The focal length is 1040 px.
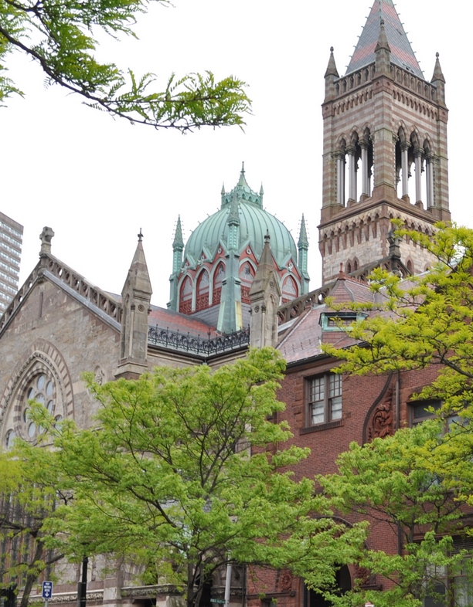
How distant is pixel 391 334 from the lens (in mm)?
17919

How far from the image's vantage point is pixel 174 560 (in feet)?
80.0

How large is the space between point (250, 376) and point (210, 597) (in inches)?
635

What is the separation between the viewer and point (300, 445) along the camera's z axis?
3229 centimetres

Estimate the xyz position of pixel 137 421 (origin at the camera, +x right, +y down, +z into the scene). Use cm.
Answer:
(-229, 274, 2407)

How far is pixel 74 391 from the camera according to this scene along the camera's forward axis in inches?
1880

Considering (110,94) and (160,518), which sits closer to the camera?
(110,94)

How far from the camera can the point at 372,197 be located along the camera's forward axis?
252 ft

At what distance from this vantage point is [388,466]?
78.2 ft

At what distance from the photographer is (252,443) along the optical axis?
980 inches

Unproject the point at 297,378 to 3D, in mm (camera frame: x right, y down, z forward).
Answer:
(1969, 2415, 33237)

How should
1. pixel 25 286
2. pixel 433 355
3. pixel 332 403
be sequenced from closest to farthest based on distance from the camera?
pixel 433 355 < pixel 332 403 < pixel 25 286

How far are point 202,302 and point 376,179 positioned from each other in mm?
15992

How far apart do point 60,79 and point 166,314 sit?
50289 millimetres

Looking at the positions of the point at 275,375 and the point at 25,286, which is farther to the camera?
the point at 25,286

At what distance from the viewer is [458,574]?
26468 millimetres

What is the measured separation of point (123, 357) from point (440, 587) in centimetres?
2109

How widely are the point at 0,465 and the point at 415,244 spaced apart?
46098 mm

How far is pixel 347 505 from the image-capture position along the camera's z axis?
2483 centimetres

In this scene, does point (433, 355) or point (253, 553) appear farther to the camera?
point (253, 553)

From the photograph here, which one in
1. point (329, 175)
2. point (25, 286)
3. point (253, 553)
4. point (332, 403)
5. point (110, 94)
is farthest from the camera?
point (329, 175)

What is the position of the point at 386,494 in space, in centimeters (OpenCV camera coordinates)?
(360, 458, 2472)

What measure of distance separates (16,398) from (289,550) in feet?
105
